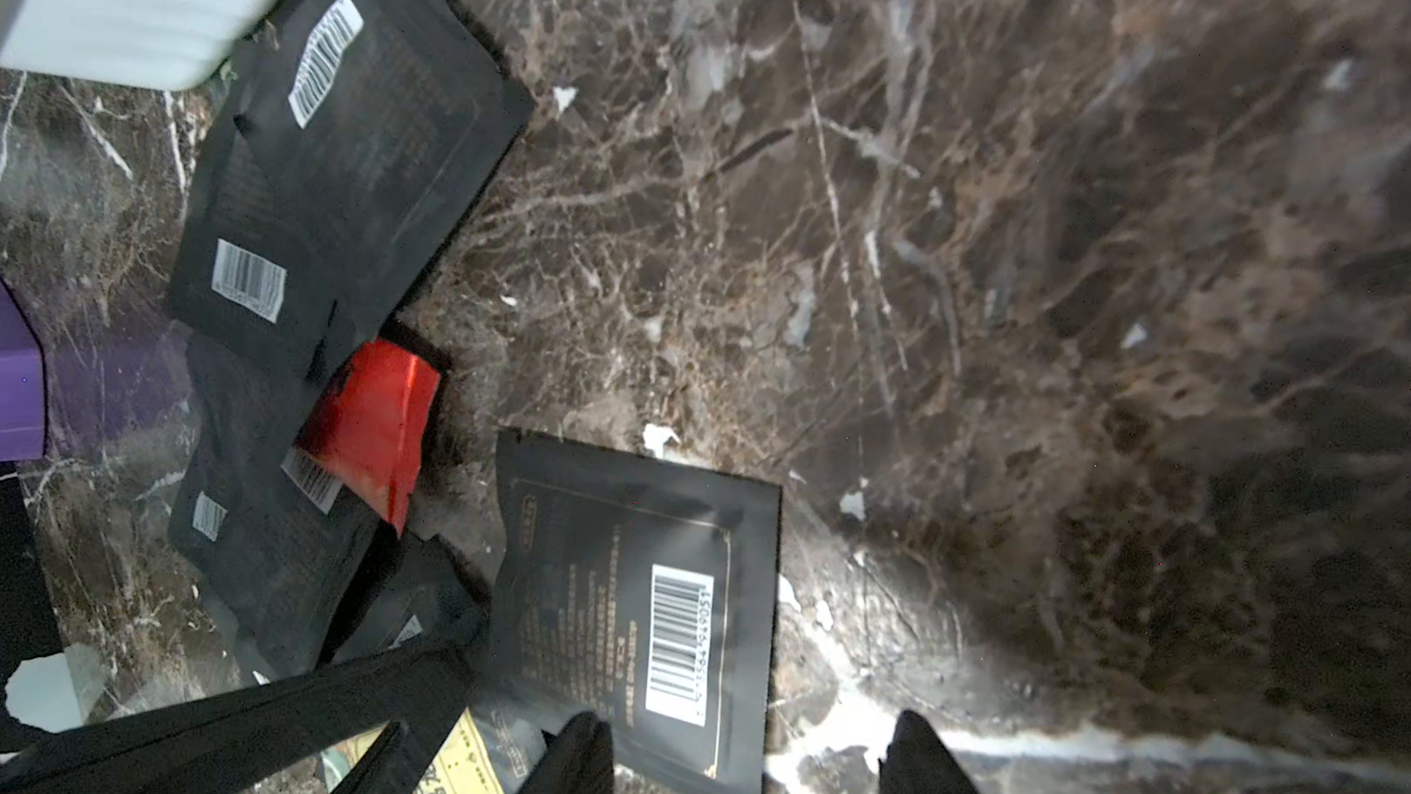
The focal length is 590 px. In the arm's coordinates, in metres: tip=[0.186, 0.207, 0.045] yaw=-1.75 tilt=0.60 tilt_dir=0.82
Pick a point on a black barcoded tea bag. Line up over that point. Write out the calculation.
Black barcoded tea bag: pixel (633, 604)
Where the gripper would land: (827, 625)
Offset right in the image ~ -0.054 m
Offset up in the image ~ -0.009 m (measured in the arm's xy plane; from this camera angle, the point appears above the landing spot)
Image right, in the arm's axes = (cos(yaw), sin(yaw)) = (cos(-1.75), sin(-1.75)) = (-0.178, -0.984)
Image up, in the arm's axes = (-sin(yaw), cos(yaw)) = (0.984, -0.178)
Move = offset right * image right + offset up * image up = -0.054 * (-0.178, -0.984) + (-0.009) * (0.984, -0.178) = (0.001, 0.055) m
Goal = tip + move = (0.186, 0.207) + (0.001, 0.055) = (0.187, 0.262) m
Length of the move = sqrt(0.001**2 + 0.055**2) = 0.055 m
Lined up before moving (within 0.02 m)? 0.055 >= 0.02, so no
